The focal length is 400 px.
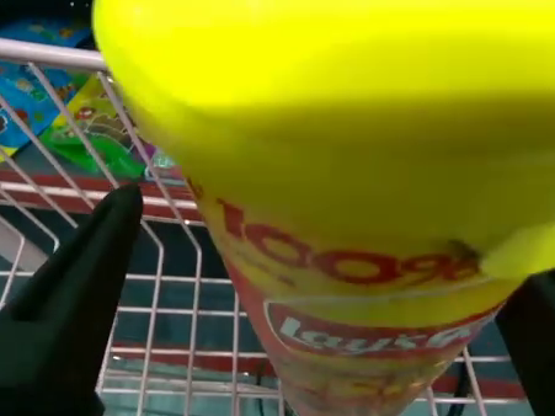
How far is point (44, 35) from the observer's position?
19.50 inches

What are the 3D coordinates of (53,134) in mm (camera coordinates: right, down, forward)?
(-205, -67, 362)

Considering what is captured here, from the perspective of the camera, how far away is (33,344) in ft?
0.231

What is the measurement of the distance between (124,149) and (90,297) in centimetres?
30.9

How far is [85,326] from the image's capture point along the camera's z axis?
8.3cm

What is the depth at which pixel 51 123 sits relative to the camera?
14.86 inches

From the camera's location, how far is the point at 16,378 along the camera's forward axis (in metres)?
0.064

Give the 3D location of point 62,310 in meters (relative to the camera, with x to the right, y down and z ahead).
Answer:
(-0.043, 0.020, 0.078)

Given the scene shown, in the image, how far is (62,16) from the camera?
0.517 meters

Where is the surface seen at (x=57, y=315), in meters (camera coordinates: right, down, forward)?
(-0.043, 0.021, 0.076)

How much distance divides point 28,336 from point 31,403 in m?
0.012

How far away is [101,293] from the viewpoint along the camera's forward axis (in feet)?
0.302

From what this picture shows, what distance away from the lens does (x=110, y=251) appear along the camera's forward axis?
96 millimetres

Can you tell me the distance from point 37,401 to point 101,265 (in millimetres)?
32

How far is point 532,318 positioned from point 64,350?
0.098 m

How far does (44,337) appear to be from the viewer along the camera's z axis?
72mm

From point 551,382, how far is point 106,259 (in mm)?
101
